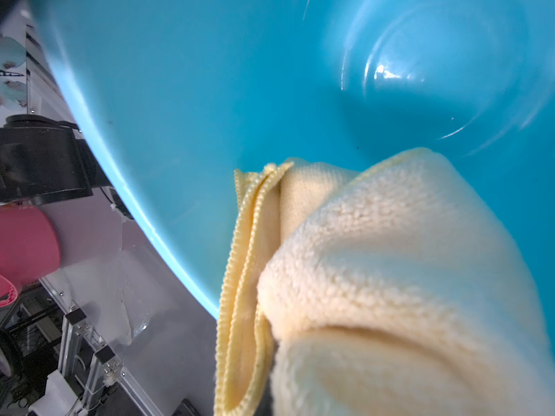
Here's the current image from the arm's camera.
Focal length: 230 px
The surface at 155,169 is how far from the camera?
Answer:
9.9 centimeters.
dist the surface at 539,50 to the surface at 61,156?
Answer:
41.1 centimeters.
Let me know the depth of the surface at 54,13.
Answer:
6.9 centimeters.
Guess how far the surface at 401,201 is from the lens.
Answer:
6.9 centimeters.
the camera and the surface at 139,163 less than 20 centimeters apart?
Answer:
Yes.
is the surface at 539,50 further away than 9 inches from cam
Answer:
No.
